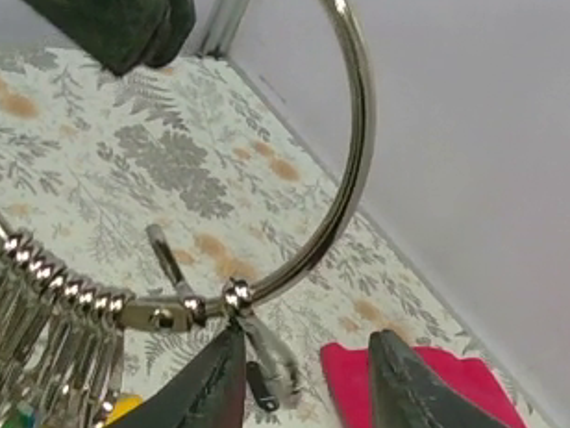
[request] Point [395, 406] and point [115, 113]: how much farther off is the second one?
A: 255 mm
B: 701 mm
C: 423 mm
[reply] B
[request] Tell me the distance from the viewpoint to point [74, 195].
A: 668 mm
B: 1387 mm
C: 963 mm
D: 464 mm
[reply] A
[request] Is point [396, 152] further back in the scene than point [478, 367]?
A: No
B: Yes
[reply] B
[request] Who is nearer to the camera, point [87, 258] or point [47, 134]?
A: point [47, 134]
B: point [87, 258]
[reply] B
